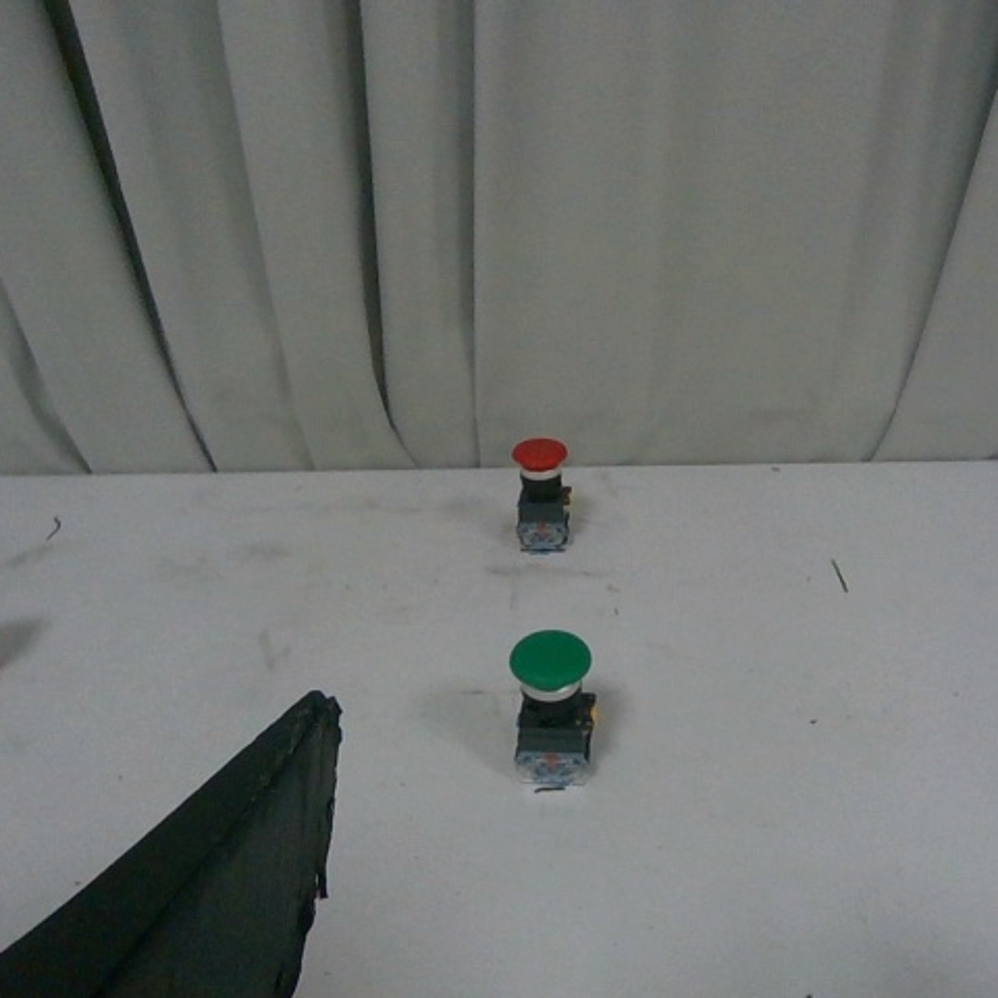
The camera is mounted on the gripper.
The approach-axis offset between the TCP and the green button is 8.7 inches.
